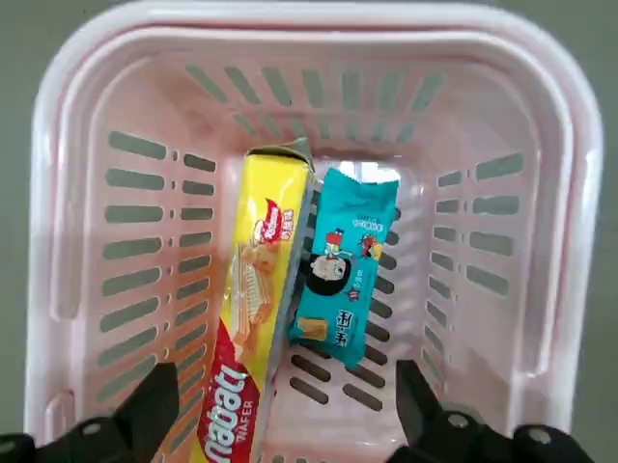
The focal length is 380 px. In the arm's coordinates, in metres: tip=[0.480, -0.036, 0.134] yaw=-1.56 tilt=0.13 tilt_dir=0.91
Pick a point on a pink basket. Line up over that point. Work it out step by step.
Pink basket: pixel (87, 193)
Going straight down, the gripper lands at: (312, 311)
Gap right in the image ~ -0.081 m
Gap up in the image ~ 0.072 m
Image right, in the arm's axes = (cos(yaw), sin(yaw)) = (cos(-1.56), sin(-1.56)) = (0.011, -1.000)
Image up, in the arm's axes = (-sin(yaw), cos(yaw)) = (1.000, 0.011)
Move = gap right * image right + gap up * image up = -0.081 * (0.011, -1.000) + 0.072 * (1.000, 0.011) = (0.071, 0.082) m
New position = tip + move = (0.480, -0.036) + (0.071, 0.082) = (0.551, 0.046) m
Length of the move = sqrt(0.071**2 + 0.082**2) = 0.108 m
Lined up before the move (within 0.02 m)? 0.108 >= 0.02, so no
